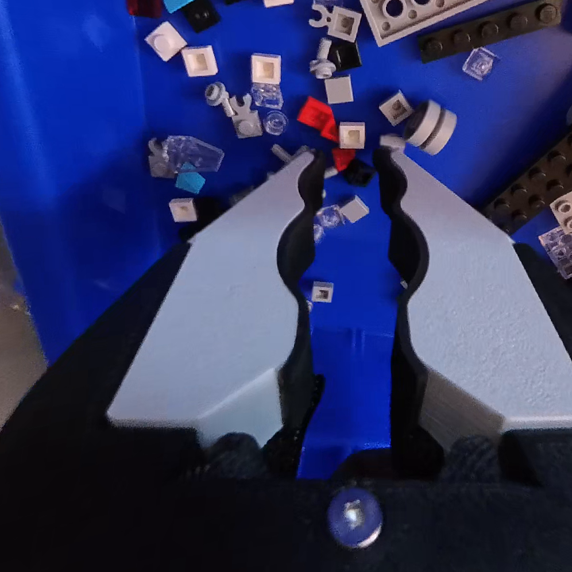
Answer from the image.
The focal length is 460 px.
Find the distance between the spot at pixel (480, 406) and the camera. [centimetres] The spot at pixel (480, 406) sits about 6.7 centimetres away.
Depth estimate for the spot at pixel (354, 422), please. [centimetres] That's 18.4 centimetres.
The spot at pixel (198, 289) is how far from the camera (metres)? Looks like 0.089 metres.
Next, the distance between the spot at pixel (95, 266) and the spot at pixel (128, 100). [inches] About 2.0 inches apart.
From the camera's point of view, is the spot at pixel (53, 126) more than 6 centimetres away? yep
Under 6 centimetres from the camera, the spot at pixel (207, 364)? nope
